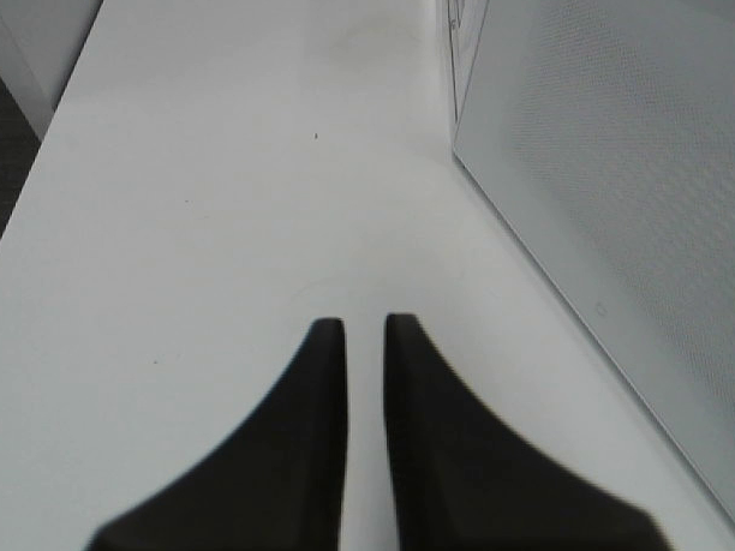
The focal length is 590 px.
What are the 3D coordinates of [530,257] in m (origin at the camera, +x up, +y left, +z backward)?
(0.014, -0.127, -0.464)

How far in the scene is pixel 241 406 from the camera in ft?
1.29

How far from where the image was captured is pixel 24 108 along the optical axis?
0.53 meters

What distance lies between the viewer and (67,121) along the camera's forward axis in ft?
1.69

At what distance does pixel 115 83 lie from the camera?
543 millimetres

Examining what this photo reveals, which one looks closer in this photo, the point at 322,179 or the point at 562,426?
the point at 562,426

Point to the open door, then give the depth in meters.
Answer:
(620,205), 0.343 meters

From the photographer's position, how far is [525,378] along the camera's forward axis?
0.41 m

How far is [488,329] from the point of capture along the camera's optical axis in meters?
0.43

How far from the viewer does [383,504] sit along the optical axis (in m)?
0.37

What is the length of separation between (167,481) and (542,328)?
0.27 m

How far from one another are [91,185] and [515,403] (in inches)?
14.53

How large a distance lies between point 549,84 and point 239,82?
1.006ft

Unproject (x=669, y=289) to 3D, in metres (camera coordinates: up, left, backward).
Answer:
(-0.008, -0.167, -0.331)

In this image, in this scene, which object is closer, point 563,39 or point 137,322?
point 563,39

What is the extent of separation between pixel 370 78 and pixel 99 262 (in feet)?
0.96

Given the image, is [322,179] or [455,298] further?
[322,179]

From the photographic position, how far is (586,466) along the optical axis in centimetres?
38.3
